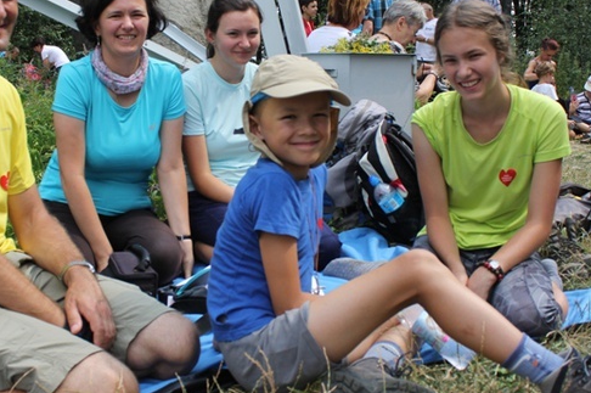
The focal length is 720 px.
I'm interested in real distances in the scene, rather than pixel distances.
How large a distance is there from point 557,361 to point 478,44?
133cm

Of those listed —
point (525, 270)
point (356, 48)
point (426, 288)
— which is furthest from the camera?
point (356, 48)

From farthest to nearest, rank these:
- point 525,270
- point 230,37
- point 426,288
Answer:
1. point 230,37
2. point 525,270
3. point 426,288

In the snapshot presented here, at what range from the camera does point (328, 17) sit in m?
6.19

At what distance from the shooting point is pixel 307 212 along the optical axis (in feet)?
7.36

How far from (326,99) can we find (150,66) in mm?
1601

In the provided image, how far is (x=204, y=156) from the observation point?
373cm

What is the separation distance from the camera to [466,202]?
10.3 ft

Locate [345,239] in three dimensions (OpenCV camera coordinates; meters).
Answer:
(0.30, 0.25, 4.29)

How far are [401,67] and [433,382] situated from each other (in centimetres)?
373

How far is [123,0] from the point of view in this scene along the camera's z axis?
323 centimetres

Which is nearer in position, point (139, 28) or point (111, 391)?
point (111, 391)

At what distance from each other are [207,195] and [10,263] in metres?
1.59

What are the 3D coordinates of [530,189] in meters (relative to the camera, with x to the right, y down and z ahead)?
(0.96, -0.03, 2.99)

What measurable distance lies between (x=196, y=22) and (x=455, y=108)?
363 inches

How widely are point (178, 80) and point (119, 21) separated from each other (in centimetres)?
45

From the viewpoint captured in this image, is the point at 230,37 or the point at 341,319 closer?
the point at 341,319

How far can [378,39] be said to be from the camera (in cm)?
578

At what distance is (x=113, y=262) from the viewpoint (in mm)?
3011

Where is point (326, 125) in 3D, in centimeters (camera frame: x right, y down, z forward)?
(9, -22, 220)

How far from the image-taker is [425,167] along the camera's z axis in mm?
3111

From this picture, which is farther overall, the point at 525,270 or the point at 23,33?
the point at 23,33

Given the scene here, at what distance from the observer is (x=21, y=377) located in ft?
6.54
